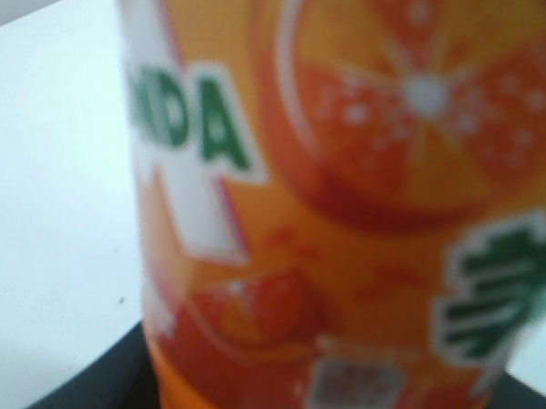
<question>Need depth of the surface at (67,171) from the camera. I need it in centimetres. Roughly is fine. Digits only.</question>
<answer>27</answer>
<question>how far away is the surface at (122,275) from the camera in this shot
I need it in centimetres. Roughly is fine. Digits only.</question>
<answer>22</answer>
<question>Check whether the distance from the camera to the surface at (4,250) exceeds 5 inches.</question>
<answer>yes</answer>
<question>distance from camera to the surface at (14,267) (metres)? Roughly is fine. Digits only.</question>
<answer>0.22</answer>
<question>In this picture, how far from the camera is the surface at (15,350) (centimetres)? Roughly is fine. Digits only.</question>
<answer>19</answer>
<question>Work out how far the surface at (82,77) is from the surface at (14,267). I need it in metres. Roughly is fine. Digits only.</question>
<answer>0.21</answer>
